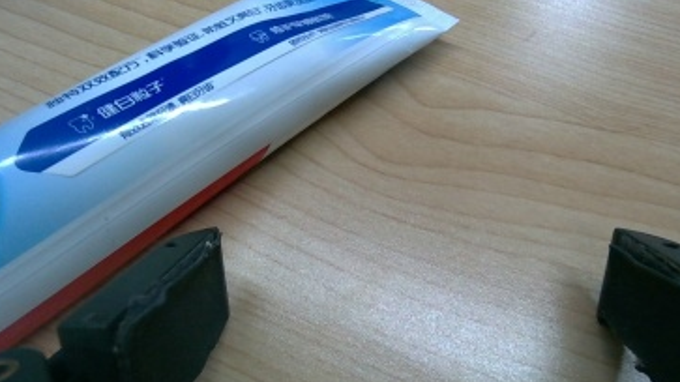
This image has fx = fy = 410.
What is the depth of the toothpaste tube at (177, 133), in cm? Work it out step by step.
Actual size ≈ 3.8 cm
Endpoints: (124, 60), (219, 190)
Size in the image = sqrt((219 - 124)^2 + (190 - 60)^2) = 161 px
Distance = focal length * actual size / size in the image = 410 * 3.8 / 161 = 9.7 cm
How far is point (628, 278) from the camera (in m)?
0.077
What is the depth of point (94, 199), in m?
0.086
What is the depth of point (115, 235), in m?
0.091
